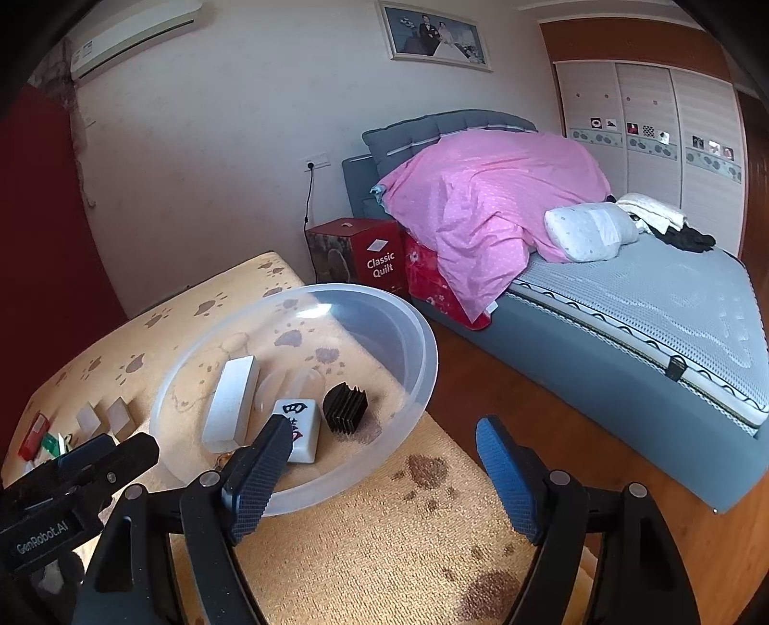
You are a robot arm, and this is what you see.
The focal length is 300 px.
Prompt: Before I pick it up, is the black ribbed block wider than 5 cm? Return a boolean.
Response: false

Prompt: depth from camera for the black ribbed block
Report lengths in cm. Leave out the unit.
Response: 17.9

